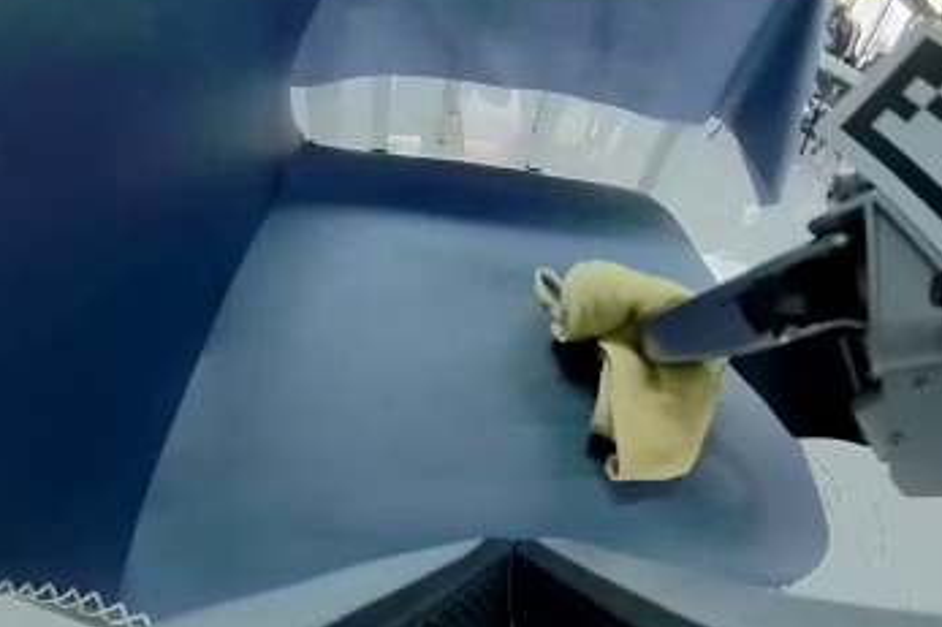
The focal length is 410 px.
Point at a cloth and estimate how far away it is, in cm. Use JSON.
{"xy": [655, 411], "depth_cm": 20.4}
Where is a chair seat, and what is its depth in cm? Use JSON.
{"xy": [378, 400], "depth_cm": 20.2}
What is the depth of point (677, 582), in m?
0.078
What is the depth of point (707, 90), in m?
0.457
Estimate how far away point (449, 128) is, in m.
1.364
